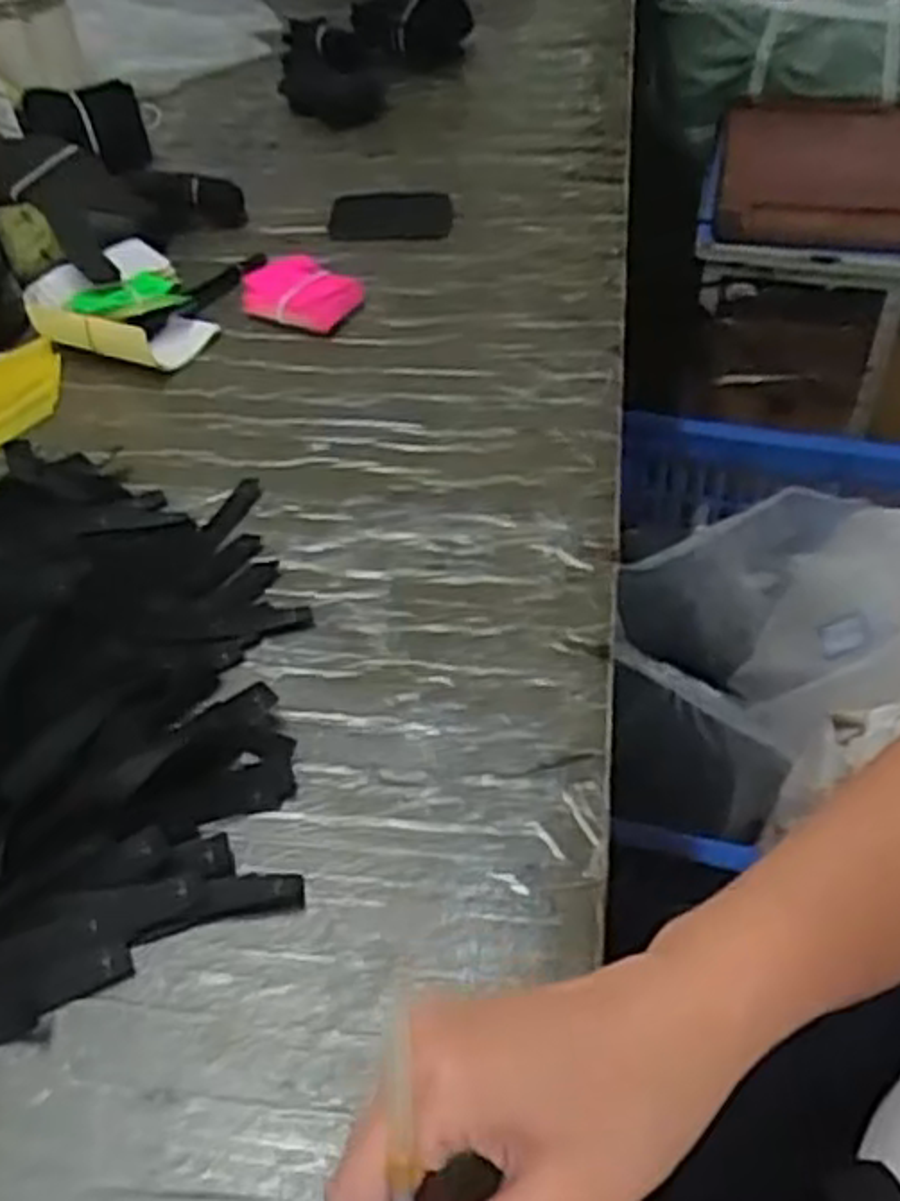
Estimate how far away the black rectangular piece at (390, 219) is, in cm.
83.6
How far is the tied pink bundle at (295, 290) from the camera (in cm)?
74.9
